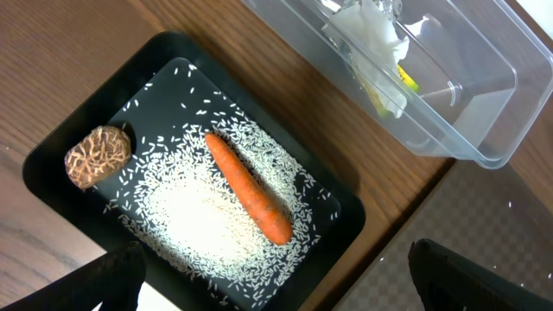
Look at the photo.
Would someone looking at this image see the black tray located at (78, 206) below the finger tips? no
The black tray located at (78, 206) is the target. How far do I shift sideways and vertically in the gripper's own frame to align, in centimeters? left: 19.0 cm; down: 8.7 cm
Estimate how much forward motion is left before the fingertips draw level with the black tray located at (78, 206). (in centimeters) around 14.6 cm
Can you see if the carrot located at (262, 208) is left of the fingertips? yes
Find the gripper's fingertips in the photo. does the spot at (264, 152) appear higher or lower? higher
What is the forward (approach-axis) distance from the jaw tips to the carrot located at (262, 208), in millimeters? around 156 mm
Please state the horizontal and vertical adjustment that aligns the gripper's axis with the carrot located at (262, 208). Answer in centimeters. left: 1.5 cm; down: 9.6 cm
